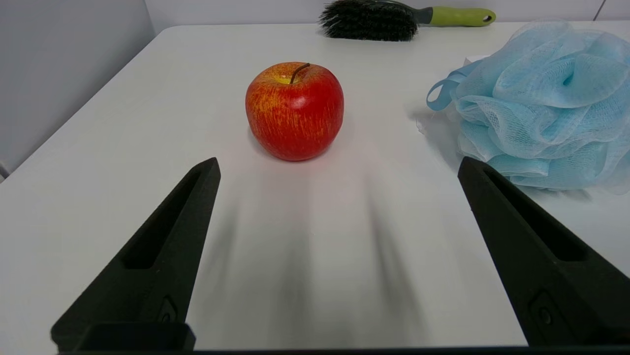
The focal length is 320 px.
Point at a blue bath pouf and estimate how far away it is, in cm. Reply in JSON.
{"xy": [536, 104], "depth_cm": 20.1}
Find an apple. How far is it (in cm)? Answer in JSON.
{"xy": [295, 111], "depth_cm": 23.5}
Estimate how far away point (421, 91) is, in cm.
37.5
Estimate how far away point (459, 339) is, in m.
0.166
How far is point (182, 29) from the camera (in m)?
0.556
